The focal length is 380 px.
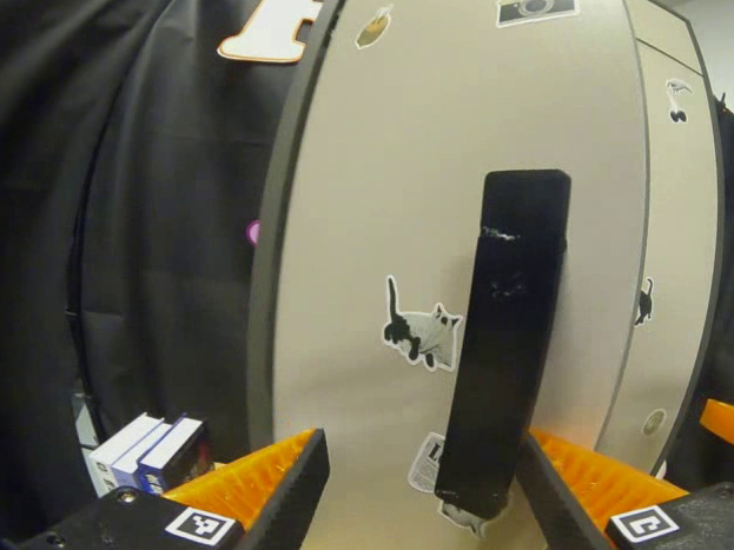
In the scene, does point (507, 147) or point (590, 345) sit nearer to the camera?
point (590, 345)

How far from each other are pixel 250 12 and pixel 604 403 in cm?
85.2

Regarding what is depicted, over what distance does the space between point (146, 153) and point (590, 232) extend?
0.687 m

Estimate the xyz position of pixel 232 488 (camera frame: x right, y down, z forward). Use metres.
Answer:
(-0.043, 0.072, 0.092)

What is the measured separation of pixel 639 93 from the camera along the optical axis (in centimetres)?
9.9

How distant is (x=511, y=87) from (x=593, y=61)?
0.042 metres

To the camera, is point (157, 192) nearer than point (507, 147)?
No

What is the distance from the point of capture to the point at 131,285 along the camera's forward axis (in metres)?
0.570

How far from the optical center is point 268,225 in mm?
281

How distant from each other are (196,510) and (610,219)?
16.4 centimetres

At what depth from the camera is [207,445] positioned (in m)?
0.486

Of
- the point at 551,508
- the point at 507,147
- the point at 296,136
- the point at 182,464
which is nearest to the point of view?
the point at 551,508

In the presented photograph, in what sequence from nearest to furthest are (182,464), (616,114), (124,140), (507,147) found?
(616,114) < (507,147) < (182,464) < (124,140)

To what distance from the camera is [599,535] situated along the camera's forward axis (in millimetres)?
54

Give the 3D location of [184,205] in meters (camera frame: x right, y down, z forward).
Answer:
(-0.322, -0.134, 0.593)

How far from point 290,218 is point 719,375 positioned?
0.854 m

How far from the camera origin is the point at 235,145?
1.951ft

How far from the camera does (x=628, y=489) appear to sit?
0.073 meters

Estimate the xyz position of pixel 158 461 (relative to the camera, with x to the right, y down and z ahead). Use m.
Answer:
(-0.251, 0.240, 0.337)

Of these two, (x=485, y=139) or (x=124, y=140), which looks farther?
(x=124, y=140)

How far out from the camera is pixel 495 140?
152 millimetres

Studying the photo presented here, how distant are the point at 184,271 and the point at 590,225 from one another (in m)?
0.633

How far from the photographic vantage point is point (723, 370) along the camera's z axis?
49.2 cm
